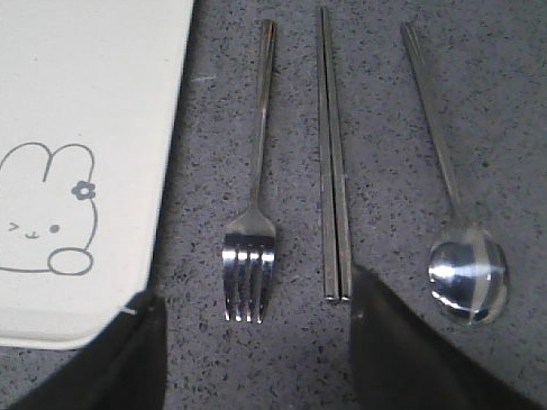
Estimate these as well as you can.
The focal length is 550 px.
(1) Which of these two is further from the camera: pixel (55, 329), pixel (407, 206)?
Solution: pixel (407, 206)
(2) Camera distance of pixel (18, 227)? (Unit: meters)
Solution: 0.263
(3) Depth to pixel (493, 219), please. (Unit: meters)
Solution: 0.282
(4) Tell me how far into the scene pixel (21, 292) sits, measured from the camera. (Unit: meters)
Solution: 0.250
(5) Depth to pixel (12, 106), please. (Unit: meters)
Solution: 0.294
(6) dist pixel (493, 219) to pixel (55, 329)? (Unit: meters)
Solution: 0.214
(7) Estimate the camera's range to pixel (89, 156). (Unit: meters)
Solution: 0.283
